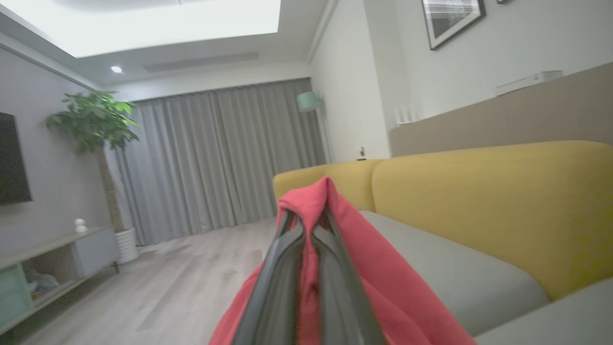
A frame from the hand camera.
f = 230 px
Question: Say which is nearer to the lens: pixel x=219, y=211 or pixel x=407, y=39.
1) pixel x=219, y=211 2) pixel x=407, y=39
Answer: 2) pixel x=407, y=39

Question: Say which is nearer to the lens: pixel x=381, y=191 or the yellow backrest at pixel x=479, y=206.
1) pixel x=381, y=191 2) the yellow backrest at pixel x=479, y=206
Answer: 2) the yellow backrest at pixel x=479, y=206

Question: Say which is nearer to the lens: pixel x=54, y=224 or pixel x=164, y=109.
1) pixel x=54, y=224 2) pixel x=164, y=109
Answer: 1) pixel x=54, y=224

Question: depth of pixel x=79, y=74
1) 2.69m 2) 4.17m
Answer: 1) 2.69m

